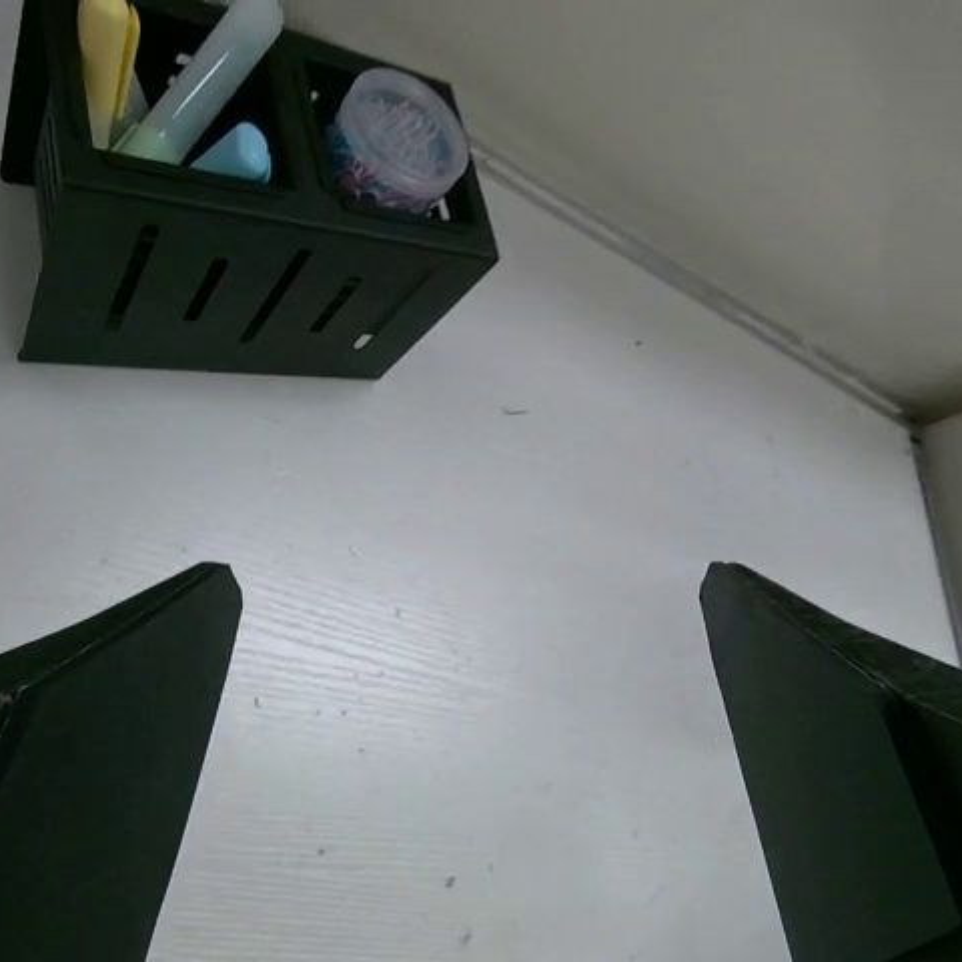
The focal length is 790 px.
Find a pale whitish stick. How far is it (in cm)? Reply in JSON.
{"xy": [213, 81], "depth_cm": 31.0}
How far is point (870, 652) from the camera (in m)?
0.095
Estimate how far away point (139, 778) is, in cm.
11.0
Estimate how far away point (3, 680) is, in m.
0.089
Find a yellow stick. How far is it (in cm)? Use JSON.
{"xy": [107, 61], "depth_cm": 28.3}
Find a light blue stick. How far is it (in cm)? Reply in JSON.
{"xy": [233, 151], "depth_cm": 30.2}
